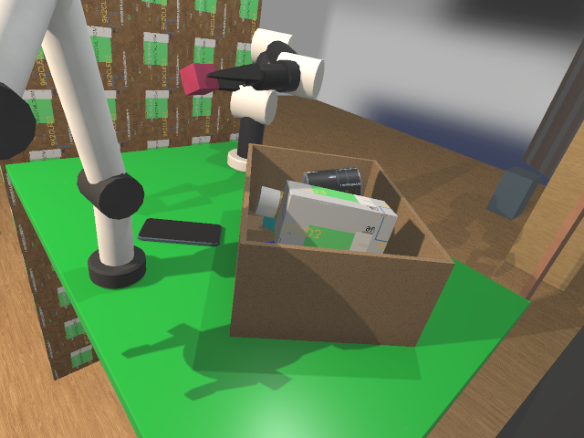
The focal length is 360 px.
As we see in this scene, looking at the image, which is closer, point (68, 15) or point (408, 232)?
point (68, 15)

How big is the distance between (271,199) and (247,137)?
396 mm

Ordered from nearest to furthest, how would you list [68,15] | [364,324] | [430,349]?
[68,15], [364,324], [430,349]

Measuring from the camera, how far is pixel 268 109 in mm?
1012

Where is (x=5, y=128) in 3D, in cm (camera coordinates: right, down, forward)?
(-24.7, -7.8, 30.7)

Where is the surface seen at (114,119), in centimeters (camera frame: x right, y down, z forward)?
(-49.7, -28.0, 100.0)

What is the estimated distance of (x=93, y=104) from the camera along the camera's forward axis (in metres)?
0.444

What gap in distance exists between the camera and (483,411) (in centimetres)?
145.7

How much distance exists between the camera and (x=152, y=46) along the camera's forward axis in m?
0.980

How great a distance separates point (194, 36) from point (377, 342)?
0.966 m

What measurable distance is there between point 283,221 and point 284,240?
3.1 centimetres

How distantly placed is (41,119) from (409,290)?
0.941 meters

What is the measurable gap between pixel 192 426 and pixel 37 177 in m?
0.740

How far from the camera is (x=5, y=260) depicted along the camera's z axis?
1.750 m

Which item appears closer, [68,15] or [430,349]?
[68,15]

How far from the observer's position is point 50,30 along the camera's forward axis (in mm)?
387

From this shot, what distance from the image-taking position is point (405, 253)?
2.069 ft

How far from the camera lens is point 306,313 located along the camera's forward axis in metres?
0.526

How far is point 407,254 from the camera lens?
624 millimetres

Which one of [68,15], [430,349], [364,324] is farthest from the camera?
[430,349]

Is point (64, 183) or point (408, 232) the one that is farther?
point (64, 183)

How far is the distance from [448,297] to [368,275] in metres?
0.306

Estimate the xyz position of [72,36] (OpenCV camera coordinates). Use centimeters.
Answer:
(-24.4, -20.3, 39.7)
